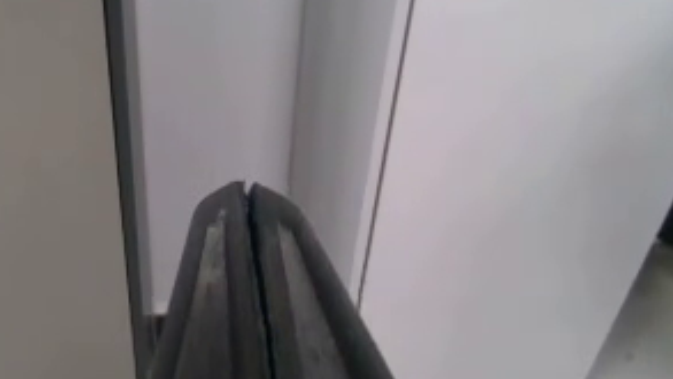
Give the 3D distance separating the point at (235, 168) and the point at (217, 47). I need it in centimetres.
15.0
Where along the depth axis is the point at (200, 88), counting from the camera? I need it in centimetres.
78.7
Which of the point at (200, 5) and the point at (235, 168) is at the greater distance from the camera?
point at (235, 168)
How far apart, point to point, are the point at (63, 285) and the point at (200, 88)? I need it in centimetres.
29.9
Tell me the distance from the viewpoint to the point at (99, 161). I need it in centimetres.
50.6
